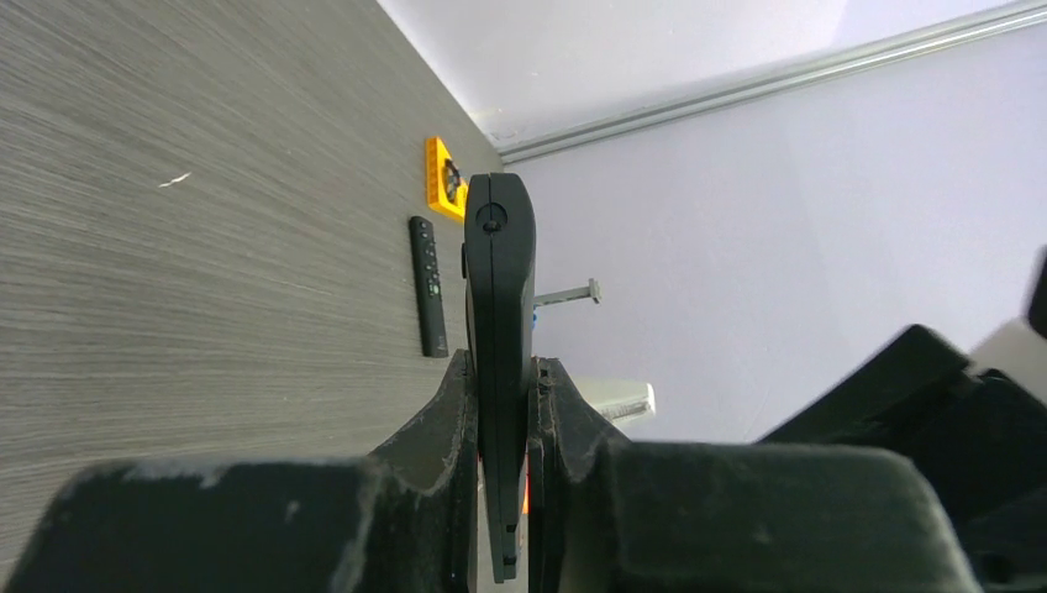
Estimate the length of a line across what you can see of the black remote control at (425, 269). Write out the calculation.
Physical span ≈ 15.0 cm
Opposite edges: (419, 217), (435, 356)
Span in the image = √((435 - 419)² + (356 - 217)²) = 140 px
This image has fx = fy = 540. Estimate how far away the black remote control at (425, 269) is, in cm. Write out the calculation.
Depth = focal length × physical span / span in the image = 540 × 15.0 / 140 = 57.9 cm
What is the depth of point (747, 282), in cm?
87.8
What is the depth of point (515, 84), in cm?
84.3
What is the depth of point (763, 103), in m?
0.92
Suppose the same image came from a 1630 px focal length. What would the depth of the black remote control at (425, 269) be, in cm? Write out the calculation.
Depth = focal length × physical span / span in the image = 1630 × 15.0 / 140 = 174.6 cm
